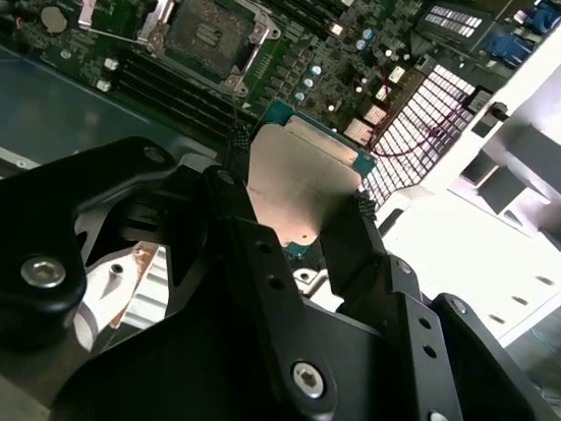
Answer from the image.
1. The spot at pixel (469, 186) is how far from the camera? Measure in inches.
17.0 inches
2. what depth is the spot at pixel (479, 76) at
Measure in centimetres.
25.2 centimetres
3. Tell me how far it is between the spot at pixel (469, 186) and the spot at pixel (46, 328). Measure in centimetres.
44.4 centimetres
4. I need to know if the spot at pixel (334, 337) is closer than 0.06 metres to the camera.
no
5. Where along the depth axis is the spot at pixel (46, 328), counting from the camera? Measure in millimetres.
59 millimetres
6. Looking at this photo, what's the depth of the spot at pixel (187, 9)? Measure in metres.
0.317 metres
